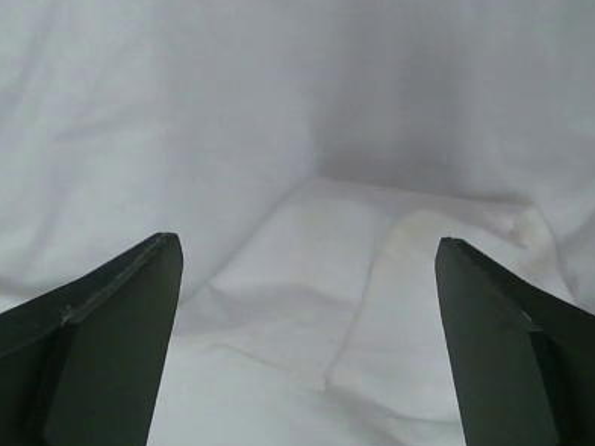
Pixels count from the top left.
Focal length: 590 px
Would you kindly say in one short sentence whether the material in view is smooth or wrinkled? It is wrinkled, with several soft creases and folds.
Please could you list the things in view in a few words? Pale cloth and two dark gripper fingers
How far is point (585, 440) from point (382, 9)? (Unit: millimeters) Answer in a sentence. I get 201 mm.
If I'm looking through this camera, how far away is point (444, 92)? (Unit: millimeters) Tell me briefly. Maybe 235 mm.
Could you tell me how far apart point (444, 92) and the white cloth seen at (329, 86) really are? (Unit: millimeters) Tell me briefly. Straight line: 49 mm.
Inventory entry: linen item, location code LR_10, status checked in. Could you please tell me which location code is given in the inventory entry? The location code is LR_10.
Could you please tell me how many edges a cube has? Twelve edges
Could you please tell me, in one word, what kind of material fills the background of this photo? Fabric
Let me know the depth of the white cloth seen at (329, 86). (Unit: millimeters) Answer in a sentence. I'd estimate 250 mm.
